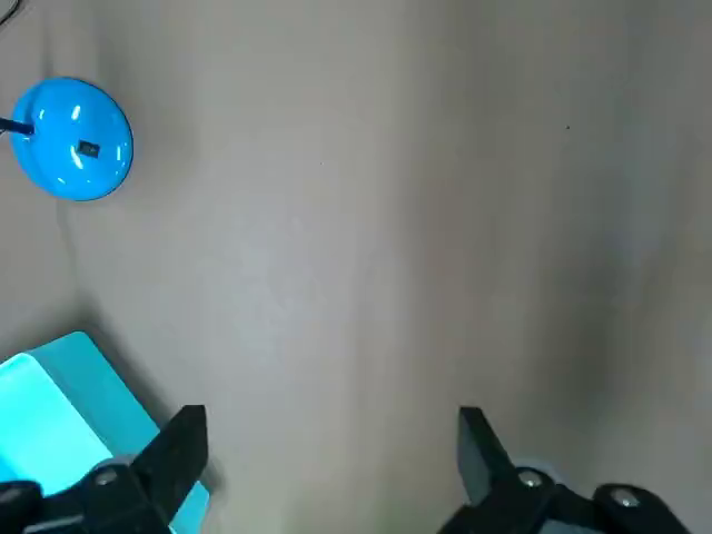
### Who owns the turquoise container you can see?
I can't tell from the image

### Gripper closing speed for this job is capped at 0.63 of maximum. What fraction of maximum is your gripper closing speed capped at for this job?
My gripper closing speed is capped at 0.63 of maximum.

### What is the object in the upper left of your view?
A shiny, round blue object

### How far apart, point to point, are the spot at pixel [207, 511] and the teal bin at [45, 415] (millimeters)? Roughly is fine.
Approximately 266 millimeters.

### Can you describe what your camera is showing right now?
I see a plain greyish surface with a glossy round blue object and a turquoise rounded container on the left, and two black gripper fingers at the bottom.

